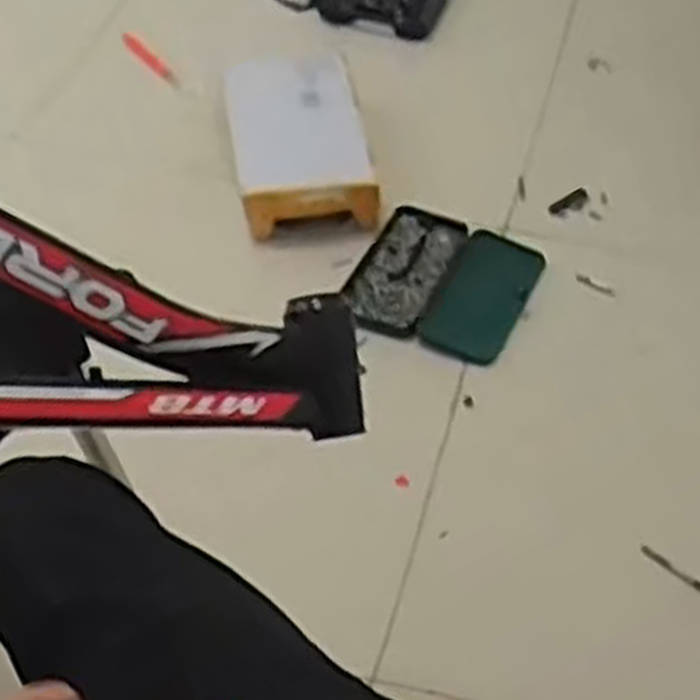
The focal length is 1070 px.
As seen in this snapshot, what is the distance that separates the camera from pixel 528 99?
1853 millimetres

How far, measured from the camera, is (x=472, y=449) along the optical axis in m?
1.346

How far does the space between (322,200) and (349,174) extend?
2.68 inches

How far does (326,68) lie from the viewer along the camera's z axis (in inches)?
68.85

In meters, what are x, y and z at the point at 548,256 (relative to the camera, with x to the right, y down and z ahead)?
(0.290, -0.133, 1.585)

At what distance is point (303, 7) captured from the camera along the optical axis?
2.043 metres

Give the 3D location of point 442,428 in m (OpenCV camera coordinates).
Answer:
(0.118, 0.100, 1.365)

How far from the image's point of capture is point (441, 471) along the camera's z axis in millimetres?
1324

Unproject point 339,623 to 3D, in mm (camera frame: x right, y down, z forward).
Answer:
(-13, 317, 1225)

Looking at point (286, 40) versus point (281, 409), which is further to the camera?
point (286, 40)

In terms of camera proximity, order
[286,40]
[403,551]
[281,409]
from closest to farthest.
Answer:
[281,409]
[403,551]
[286,40]

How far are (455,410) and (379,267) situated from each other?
0.281 m

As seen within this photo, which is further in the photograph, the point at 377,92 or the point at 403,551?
the point at 377,92

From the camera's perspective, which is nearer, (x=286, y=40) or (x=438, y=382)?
(x=438, y=382)

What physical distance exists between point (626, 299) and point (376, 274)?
354 mm

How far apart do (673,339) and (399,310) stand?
0.378m

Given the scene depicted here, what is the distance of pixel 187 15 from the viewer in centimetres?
198.3

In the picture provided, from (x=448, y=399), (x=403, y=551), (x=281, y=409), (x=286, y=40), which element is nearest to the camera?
(x=281, y=409)

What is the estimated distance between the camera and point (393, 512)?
1.284 meters

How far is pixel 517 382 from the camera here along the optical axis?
142.6 centimetres

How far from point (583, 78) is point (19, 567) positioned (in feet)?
4.866

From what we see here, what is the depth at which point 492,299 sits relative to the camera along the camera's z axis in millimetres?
1526

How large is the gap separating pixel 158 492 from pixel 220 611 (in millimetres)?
665
